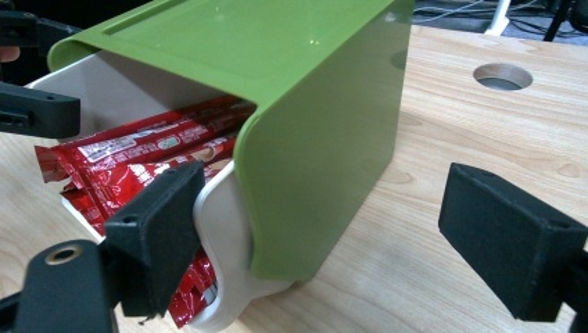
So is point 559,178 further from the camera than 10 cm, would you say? yes
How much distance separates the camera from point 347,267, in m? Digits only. 0.185
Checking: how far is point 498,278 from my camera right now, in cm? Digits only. 7.3
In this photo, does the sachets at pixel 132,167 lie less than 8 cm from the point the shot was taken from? no
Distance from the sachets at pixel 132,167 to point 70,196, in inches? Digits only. 1.8
